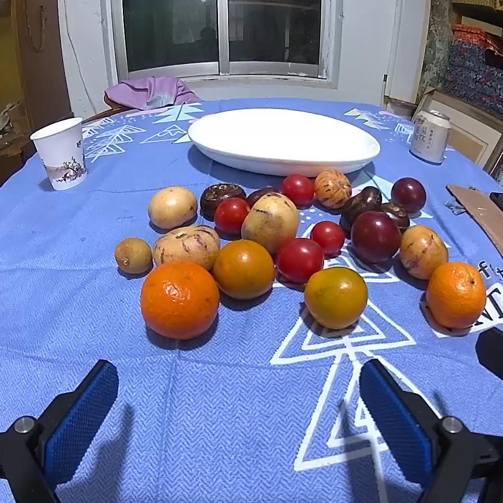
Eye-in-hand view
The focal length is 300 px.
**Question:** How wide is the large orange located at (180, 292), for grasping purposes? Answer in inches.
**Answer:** 1.7 in

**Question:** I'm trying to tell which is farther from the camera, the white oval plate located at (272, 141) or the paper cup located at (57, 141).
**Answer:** the white oval plate

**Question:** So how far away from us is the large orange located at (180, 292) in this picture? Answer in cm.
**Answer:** 15.1 cm

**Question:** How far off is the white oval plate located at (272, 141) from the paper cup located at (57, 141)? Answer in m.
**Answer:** 0.294 m

